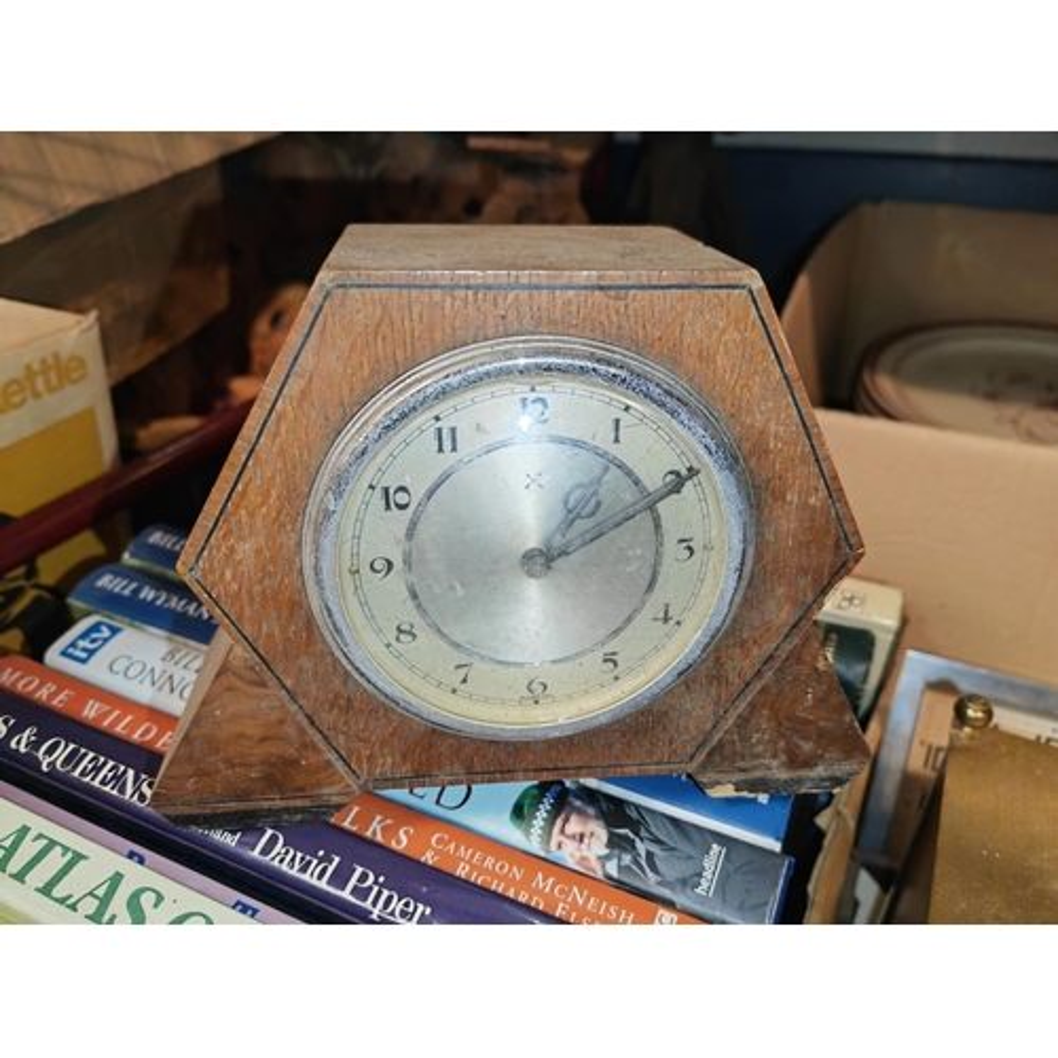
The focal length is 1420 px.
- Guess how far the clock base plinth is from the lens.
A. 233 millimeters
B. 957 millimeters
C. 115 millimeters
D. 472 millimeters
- D. 472 millimeters
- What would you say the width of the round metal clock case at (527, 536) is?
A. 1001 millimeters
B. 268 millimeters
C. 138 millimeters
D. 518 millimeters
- C. 138 millimeters
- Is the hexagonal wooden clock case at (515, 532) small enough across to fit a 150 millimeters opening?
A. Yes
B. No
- B. No
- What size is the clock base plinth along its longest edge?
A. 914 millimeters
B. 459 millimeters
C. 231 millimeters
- C. 231 millimeters
